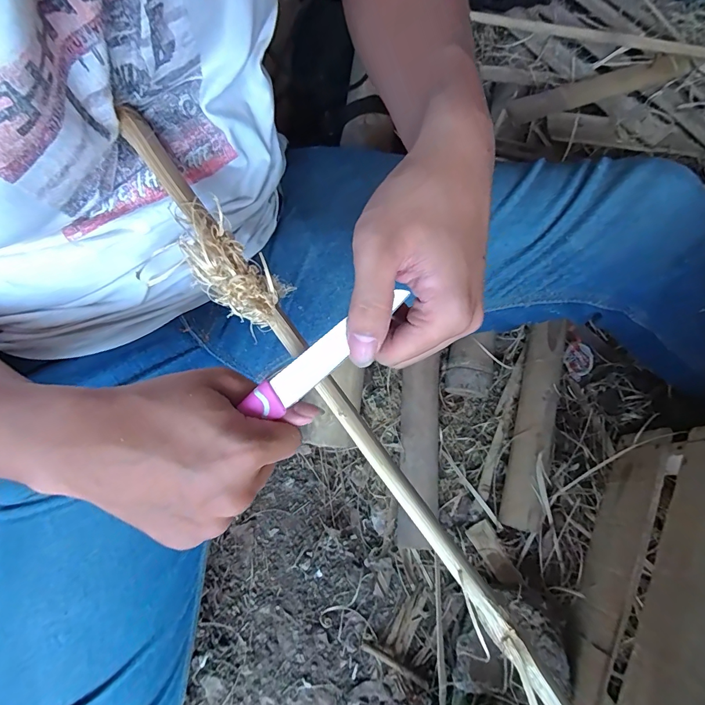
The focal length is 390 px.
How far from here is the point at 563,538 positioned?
45.2cm

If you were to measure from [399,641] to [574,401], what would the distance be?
354 mm

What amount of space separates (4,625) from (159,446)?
0.26 m

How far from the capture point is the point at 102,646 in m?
0.31

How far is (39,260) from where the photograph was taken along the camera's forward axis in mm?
267

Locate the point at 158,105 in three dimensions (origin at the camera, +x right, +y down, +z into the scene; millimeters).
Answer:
(-128, -163, 260)

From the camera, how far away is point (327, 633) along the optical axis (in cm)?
44.6

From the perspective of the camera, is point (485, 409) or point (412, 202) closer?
point (412, 202)

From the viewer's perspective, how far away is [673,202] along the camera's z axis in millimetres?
313

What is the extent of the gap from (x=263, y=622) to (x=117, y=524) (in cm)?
24.2

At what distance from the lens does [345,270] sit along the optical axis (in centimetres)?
35.5

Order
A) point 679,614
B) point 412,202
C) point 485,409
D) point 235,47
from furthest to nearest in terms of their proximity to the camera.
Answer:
point 485,409 → point 679,614 → point 235,47 → point 412,202

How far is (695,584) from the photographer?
0.940 ft

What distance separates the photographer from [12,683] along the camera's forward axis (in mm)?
297

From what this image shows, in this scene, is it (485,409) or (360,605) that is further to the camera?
(485,409)

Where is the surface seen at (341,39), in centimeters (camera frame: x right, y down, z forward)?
(-1.6, -43.8, 55.1)

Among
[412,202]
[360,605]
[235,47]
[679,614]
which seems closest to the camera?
[412,202]

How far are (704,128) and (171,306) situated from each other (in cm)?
75.1

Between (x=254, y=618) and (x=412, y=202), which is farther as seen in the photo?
(x=254, y=618)

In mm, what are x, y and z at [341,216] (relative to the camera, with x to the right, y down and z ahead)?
(-10, -120, 348)

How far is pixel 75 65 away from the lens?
7.35 inches

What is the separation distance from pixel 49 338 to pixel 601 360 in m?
0.58

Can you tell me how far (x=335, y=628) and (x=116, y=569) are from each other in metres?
0.26
